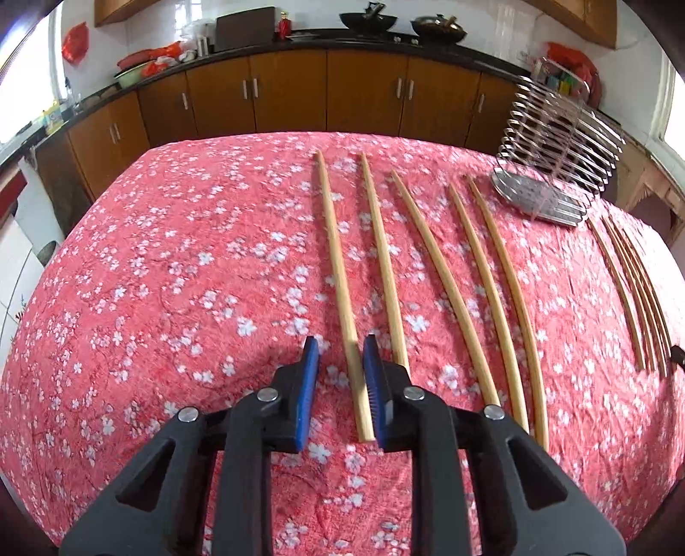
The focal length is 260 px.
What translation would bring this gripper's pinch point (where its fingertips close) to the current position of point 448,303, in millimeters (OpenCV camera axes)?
(64, -20, 19)

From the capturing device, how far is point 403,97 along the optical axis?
40.50 inches

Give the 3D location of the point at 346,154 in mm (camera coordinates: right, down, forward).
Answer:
(5, -133, 263)

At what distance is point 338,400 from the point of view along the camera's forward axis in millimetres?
113

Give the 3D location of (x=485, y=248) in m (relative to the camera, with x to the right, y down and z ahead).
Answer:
(0.110, -0.023, 0.181)

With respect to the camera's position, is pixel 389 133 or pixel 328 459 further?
pixel 389 133

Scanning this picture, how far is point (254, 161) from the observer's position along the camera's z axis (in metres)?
0.25

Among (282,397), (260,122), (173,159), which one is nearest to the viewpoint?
(282,397)

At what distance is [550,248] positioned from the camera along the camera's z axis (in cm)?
18.9

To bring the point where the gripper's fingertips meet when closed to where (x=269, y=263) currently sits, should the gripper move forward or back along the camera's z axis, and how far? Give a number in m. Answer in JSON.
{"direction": "forward", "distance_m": 0.033}

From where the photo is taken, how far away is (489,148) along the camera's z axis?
1.18 meters

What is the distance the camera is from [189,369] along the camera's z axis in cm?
11.6

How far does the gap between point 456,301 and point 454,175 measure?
0.17 metres

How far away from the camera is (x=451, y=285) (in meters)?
0.15

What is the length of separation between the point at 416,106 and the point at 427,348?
1.32 metres

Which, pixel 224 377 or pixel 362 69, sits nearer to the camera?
pixel 224 377

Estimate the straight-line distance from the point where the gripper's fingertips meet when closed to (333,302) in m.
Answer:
0.03

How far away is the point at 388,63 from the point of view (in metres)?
0.90

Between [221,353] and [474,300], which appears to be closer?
[221,353]

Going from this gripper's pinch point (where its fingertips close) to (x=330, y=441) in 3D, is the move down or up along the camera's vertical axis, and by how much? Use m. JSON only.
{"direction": "down", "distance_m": 0.037}

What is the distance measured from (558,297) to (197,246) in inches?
10.83

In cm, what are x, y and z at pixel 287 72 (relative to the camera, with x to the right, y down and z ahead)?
(-25.7, -96.4, 94.6)

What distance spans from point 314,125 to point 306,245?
126.2cm

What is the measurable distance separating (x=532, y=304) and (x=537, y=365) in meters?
0.05

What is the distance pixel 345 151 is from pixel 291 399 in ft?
0.86

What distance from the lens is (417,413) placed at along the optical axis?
0.07 m

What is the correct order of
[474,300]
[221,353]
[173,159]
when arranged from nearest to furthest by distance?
[221,353]
[474,300]
[173,159]
